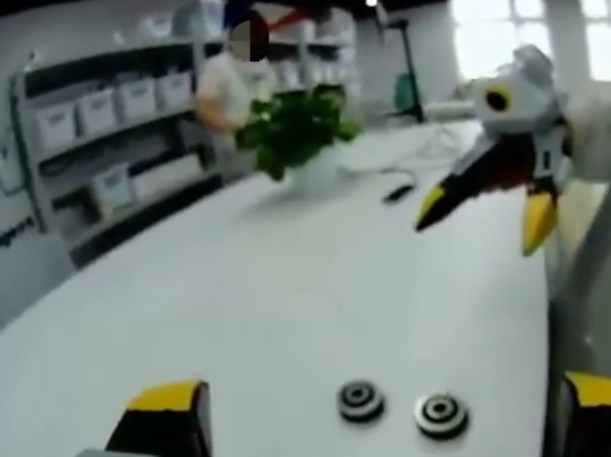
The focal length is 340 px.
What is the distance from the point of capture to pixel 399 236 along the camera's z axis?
583mm

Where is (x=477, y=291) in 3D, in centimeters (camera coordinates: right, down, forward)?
(21.2, 8.1, 37.5)

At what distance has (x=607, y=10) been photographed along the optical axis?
250.8cm

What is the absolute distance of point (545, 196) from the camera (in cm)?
21.9

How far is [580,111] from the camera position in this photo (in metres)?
0.24

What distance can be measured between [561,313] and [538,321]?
0.03 metres

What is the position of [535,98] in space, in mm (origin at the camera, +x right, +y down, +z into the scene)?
(191, -114, 222)

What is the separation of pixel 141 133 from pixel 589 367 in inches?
123.06

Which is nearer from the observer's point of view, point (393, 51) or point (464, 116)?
point (464, 116)

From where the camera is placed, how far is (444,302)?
1.235 feet

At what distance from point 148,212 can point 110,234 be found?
0.40 meters

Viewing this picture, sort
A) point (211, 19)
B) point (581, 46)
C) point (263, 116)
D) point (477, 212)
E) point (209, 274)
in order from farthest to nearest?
point (581, 46) > point (211, 19) > point (263, 116) > point (209, 274) > point (477, 212)

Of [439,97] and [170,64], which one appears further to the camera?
[439,97]

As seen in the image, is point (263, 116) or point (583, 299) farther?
point (263, 116)

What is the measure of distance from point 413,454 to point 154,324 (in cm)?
45.5

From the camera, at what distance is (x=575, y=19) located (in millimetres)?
2925

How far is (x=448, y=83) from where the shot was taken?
4.43m

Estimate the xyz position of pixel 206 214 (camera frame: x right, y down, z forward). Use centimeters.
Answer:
(-33.9, -4.7, 111.2)

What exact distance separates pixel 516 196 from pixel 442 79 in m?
4.74

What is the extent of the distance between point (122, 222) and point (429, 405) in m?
2.80

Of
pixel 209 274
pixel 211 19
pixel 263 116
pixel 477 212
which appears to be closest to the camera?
pixel 477 212

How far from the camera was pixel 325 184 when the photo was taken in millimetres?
962

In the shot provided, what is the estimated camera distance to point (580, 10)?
110.80 inches
